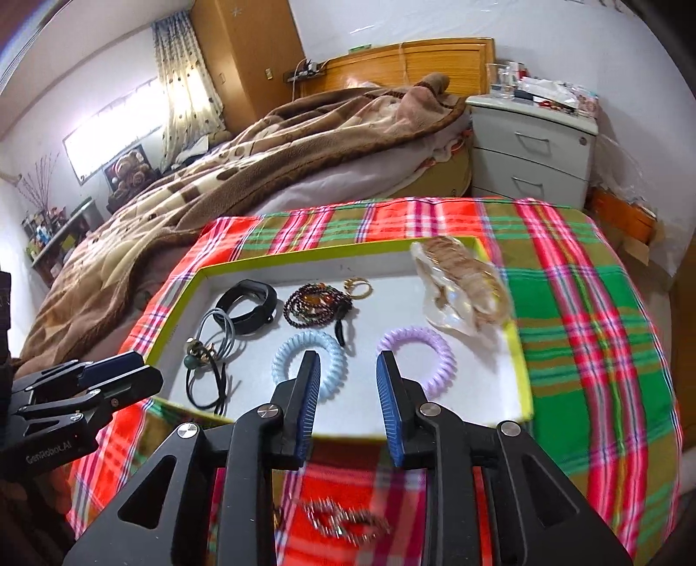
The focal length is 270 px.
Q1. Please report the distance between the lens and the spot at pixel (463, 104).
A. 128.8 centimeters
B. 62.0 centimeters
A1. B

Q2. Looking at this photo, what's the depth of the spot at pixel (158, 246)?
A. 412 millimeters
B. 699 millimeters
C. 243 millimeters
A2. A

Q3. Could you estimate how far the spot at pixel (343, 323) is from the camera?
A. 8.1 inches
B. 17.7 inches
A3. A

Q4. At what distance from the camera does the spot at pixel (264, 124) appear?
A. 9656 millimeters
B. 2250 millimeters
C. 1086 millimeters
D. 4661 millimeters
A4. C

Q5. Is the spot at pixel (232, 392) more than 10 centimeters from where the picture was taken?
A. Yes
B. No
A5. A

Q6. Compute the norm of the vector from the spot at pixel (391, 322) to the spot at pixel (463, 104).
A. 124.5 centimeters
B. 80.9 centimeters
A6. B

